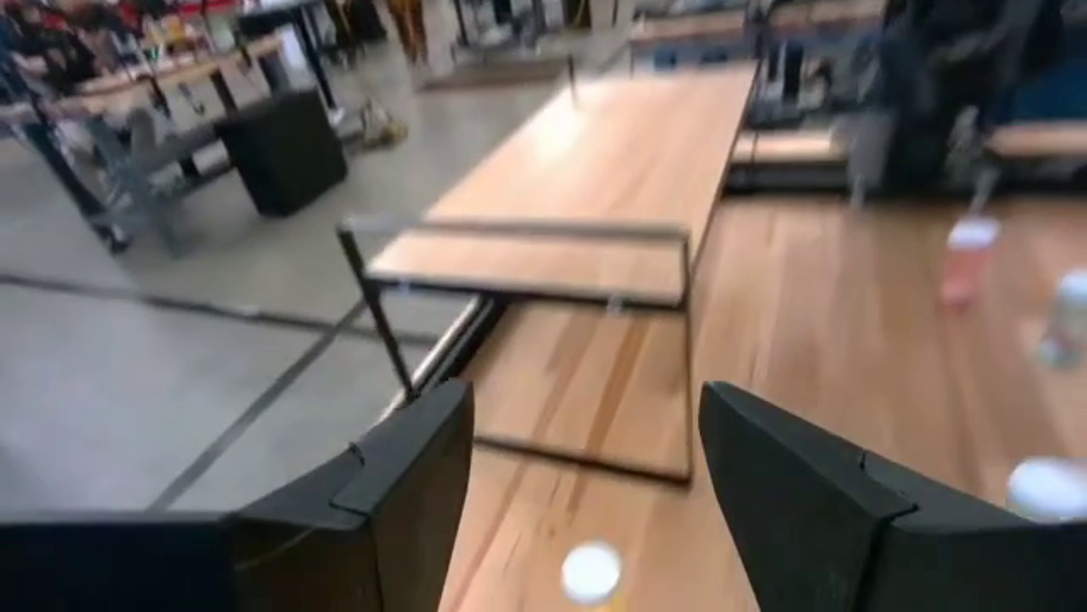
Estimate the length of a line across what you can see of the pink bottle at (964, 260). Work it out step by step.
Actual size ≈ 7.2 cm
Opposite edges: (949, 305), (980, 217)
Size in the image = √((980 − 949)² + (305 − 217)²) = 93 px
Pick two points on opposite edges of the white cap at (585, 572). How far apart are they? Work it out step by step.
Actual size ≈ 2.6 cm
Opposite edges: (563, 572), (620, 572)
Size in the image = 620 − 563 = 57 px
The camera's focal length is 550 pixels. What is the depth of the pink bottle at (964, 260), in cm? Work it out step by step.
Distance = focal length × actual size / size in the image = 550 × 7.2 / 93 = 42.6 cm
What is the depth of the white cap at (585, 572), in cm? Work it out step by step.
Distance = focal length × actual size / size in the image = 550 × 2.6 / 57 = 25.1 cm
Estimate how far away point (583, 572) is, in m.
0.249
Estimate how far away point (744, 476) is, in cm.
8.8
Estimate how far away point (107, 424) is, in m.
1.853
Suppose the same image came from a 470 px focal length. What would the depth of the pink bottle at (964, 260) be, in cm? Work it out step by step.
Distance = focal length × actual size / size in the image = 470 × 7.2 / 93 = 36.4 cm
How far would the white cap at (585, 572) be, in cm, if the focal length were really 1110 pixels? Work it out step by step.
Distance = focal length × actual size / size in the image = 1110 × 2.6 / 57 = 50.6 cm
